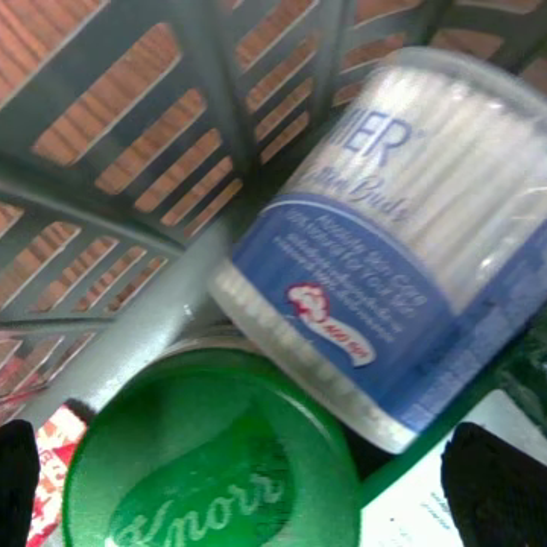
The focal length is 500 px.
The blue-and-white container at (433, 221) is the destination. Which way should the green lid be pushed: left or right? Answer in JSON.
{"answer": "right"}
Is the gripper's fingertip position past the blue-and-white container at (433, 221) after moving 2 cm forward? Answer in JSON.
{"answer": false}
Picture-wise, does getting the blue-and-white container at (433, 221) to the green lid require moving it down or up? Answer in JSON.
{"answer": "down"}
